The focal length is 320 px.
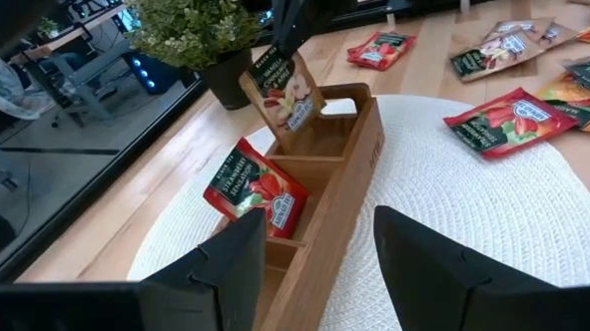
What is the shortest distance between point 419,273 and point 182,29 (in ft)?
1.297

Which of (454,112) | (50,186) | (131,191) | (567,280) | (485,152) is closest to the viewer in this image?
(567,280)

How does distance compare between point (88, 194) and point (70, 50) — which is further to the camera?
point (70, 50)

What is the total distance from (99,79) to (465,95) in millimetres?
4146

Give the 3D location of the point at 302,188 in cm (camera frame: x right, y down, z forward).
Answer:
(0.7, 2.0, 27.7)

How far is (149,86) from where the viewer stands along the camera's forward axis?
3.541m

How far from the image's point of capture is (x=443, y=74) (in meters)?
0.378

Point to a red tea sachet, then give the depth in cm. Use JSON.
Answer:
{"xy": [258, 187], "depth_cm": 24.8}

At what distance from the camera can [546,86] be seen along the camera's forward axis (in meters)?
0.300

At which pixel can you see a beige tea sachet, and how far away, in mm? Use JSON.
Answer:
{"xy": [283, 89], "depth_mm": 261}

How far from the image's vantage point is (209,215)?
1.131 feet

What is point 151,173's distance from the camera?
45.9 centimetres

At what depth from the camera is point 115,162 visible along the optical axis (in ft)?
1.610

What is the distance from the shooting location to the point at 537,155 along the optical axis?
0.248 m

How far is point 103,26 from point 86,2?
0.864 ft

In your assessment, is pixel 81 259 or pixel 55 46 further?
pixel 55 46

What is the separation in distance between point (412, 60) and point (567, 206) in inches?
10.71

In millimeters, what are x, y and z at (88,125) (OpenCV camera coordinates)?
(-2367, -463, 3663)

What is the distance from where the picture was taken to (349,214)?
0.246 meters
